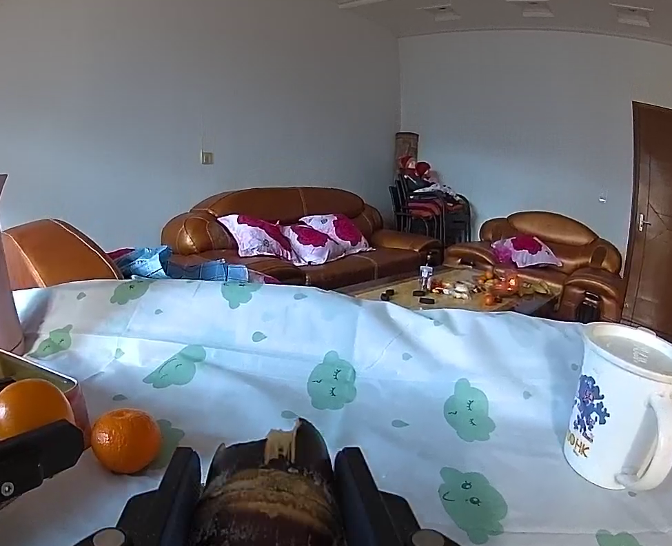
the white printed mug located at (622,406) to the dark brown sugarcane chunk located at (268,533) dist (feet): 0.8
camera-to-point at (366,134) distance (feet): 13.9
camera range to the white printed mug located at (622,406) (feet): 0.7
